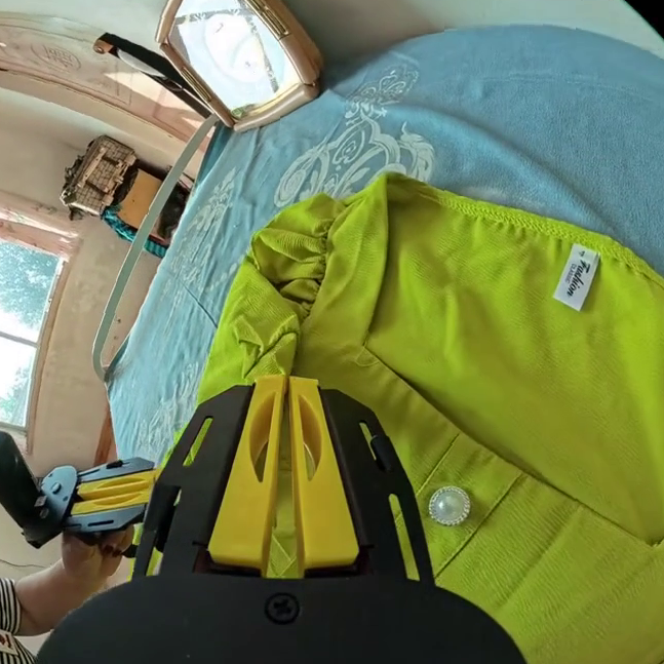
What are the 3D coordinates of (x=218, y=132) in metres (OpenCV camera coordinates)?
(-0.254, -0.508, 0.599)

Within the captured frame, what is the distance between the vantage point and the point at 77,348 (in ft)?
6.447

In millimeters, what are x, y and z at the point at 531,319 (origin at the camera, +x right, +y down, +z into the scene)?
(93, -9, 120)

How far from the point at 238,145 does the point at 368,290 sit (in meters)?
0.565

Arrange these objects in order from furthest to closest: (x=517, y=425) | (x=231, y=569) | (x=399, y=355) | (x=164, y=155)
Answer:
(x=164, y=155), (x=399, y=355), (x=517, y=425), (x=231, y=569)

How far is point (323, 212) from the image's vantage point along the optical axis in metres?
0.220

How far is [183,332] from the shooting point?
0.386m

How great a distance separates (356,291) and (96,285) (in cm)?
268.4

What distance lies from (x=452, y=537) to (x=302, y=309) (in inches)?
6.56

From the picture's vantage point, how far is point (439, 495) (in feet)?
0.364

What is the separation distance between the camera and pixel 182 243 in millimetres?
555

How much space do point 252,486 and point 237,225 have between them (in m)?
0.386

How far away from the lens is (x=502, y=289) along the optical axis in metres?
0.133

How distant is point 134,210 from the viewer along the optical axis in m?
1.491

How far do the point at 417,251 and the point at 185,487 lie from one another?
0.544ft

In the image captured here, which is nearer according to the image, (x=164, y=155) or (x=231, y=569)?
(x=231, y=569)

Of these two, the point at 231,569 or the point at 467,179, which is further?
the point at 467,179

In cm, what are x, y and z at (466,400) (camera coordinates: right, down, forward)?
(6.2, 2.9, 12.3)

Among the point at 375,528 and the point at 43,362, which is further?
the point at 43,362

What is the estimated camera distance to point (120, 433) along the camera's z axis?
0.461 metres

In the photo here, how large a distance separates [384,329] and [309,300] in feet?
0.216

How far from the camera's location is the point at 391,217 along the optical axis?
18.5cm

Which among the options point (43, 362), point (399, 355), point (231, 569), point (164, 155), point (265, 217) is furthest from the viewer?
point (43, 362)
